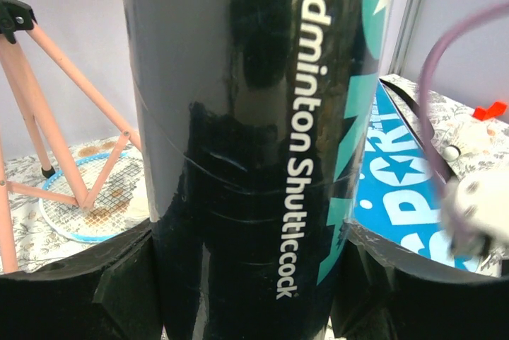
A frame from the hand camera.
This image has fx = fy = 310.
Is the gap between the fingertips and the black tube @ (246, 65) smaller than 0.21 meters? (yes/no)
yes

